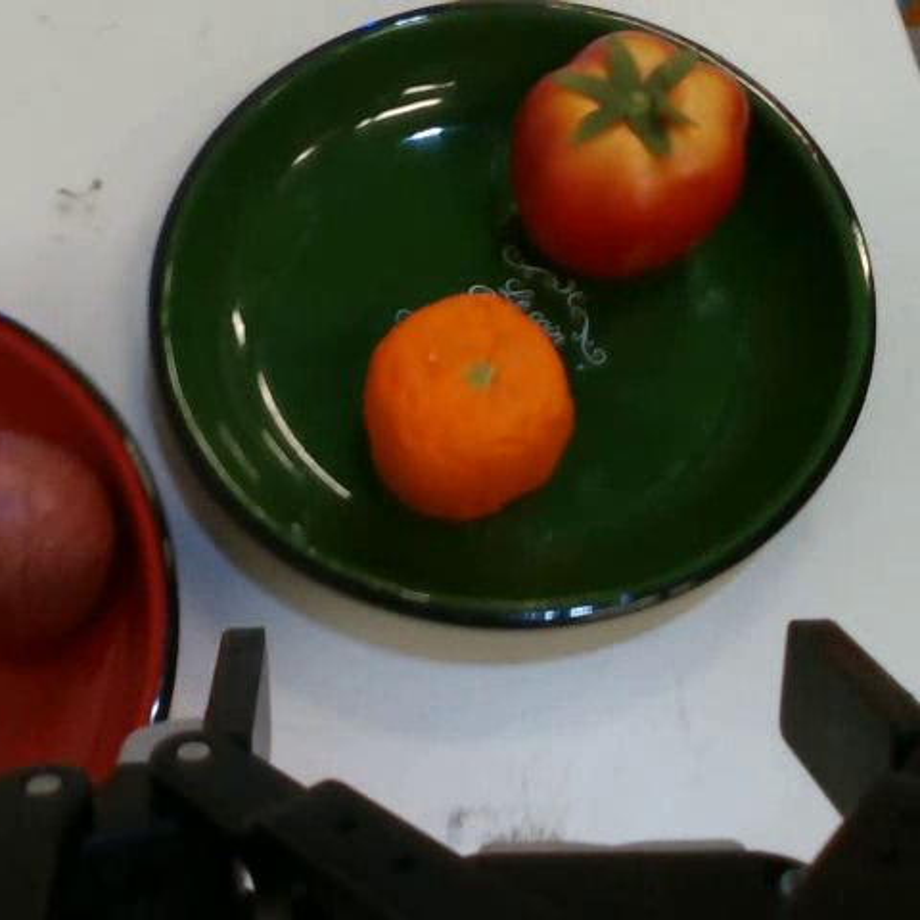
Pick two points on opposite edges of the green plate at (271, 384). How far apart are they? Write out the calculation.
True span ≈ 22.5 cm
Edges: (152, 313), (874, 313)
Span in pixels = 874 − 152 = 722 px
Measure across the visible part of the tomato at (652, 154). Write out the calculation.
True span ≈ 6.9 cm
Edges: (512, 154), (744, 154)
Span in pixels = 744 − 512 = 232 px
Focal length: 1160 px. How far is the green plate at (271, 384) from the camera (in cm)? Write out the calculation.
Depth = focal length × true span / span in pixels = 1160 × 22.5 / 722 = 36.1 cm
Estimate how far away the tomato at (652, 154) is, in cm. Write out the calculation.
Depth = focal length × true span / span in pixels = 1160 × 6.9 / 232 = 34.5 cm
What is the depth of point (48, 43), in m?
0.462
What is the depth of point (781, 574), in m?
0.358
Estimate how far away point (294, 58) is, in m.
0.449
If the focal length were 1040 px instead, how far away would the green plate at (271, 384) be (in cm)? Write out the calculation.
Depth = focal length × true span / span in pixels = 1040 × 22.5 / 722 = 32.4 cm
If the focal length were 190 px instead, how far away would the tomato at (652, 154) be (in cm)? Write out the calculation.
Depth = focal length × true span / span in pixels = 190 × 6.9 / 232 = 5.7 cm
